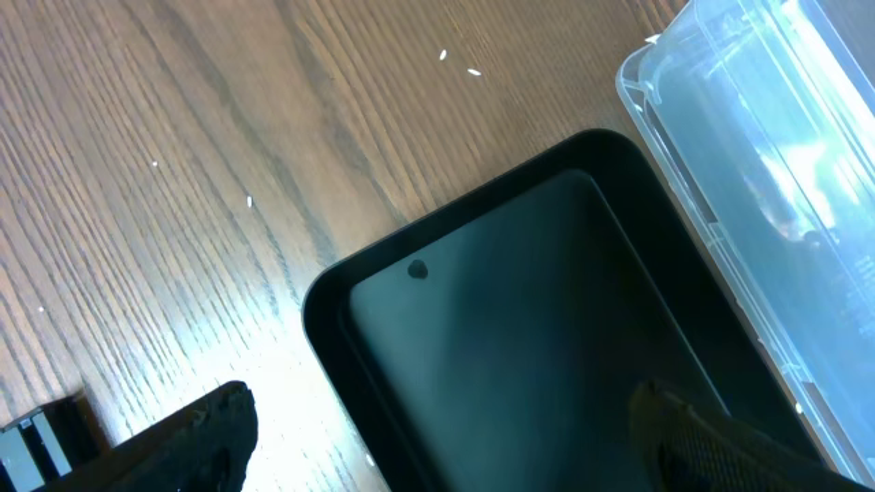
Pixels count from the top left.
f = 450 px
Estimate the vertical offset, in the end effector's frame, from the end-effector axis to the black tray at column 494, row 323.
down 7.8 centimeters
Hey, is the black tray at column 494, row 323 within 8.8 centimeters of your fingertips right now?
no
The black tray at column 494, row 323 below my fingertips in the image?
no
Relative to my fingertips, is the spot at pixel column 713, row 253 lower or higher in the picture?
higher
